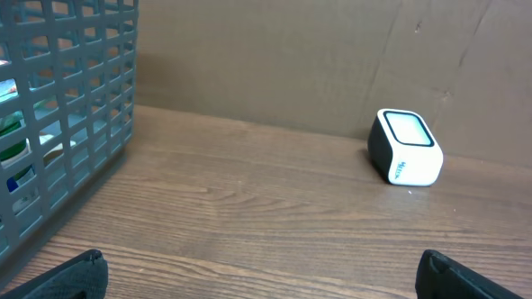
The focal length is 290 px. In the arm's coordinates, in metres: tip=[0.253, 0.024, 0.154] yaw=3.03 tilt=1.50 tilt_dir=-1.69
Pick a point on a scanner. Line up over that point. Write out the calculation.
Scanner: pixel (404, 147)
Spot straight below the gripper: below the picture
Error right in the picture ≈ 0.252 m
Error up in the picture ≈ 0.348 m
Picture right, in the arm's axes = (cos(yaw), sin(yaw)) = (cos(3.03), sin(3.03)) = (-0.994, 0.111)
Picture up, in the arm's axes = (-sin(yaw), cos(yaw)) = (-0.111, -0.994)
Move = error right * picture right + error up * picture up = 0.252 * (-0.994, 0.111) + 0.348 * (-0.111, -0.994) = (-0.289, -0.318) m
New position = tip + move = (0.253, 0.024) + (-0.289, -0.318) = (-0.036, -0.294) m
Length of the move = sqrt((-0.289)^2 + (-0.318)^2) = 0.430 m
Lined up already (within 0.02 m)? 0.430 >= 0.02, so no
